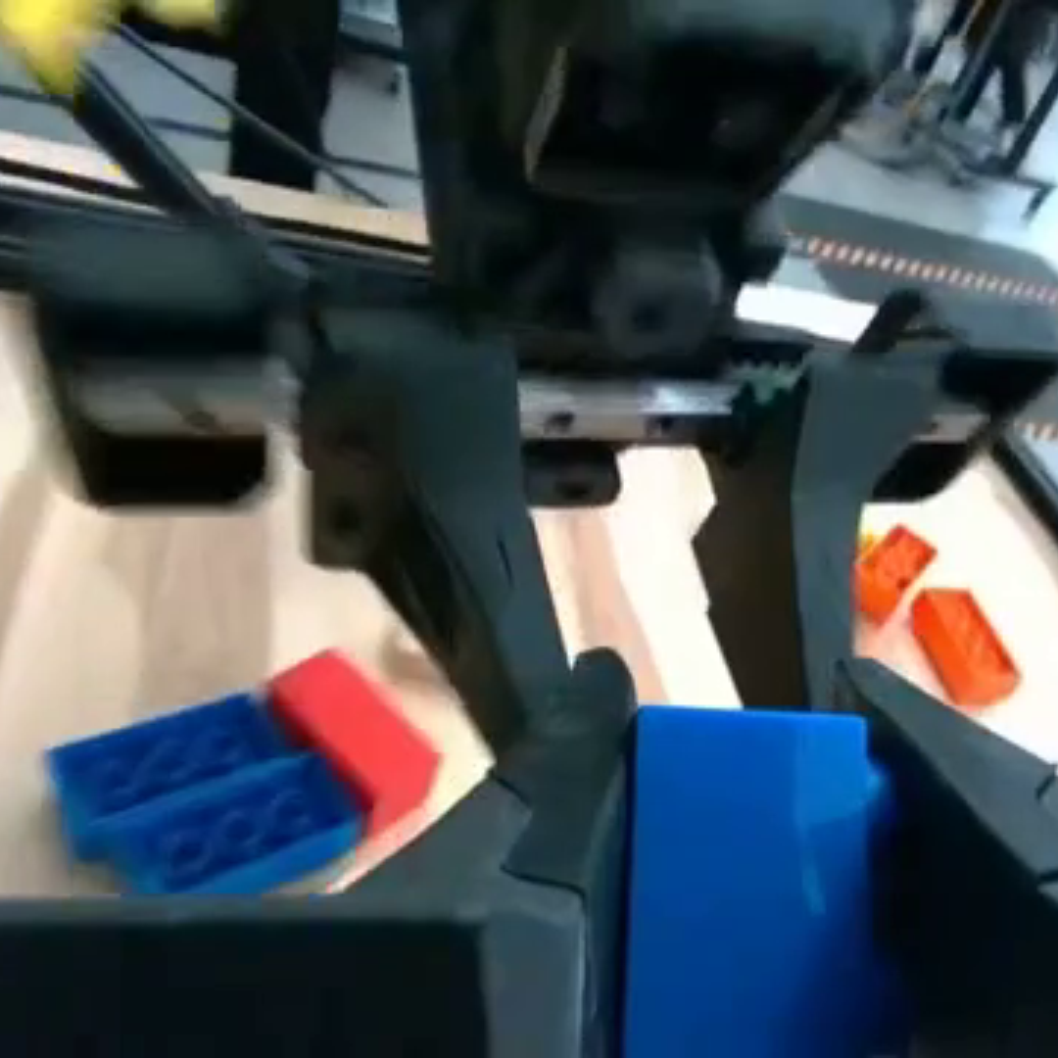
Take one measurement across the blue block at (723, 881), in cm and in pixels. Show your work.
Real size ≈ 2.0 cm
Endpoints: (630, 881), (871, 881)
Size in the image = 871 − 630 = 241 px
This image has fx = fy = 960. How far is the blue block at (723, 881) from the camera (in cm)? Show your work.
Distance from the camera = focal length × real size / size in the image = 960 × 2.0 / 241 = 8.0 cm
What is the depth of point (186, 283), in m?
0.130
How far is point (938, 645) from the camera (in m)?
0.505
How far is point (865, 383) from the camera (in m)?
0.166
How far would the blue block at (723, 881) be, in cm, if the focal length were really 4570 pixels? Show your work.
Distance from the camera = focal length × real size / size in the image = 4570 × 2.0 / 241 = 37.9 cm
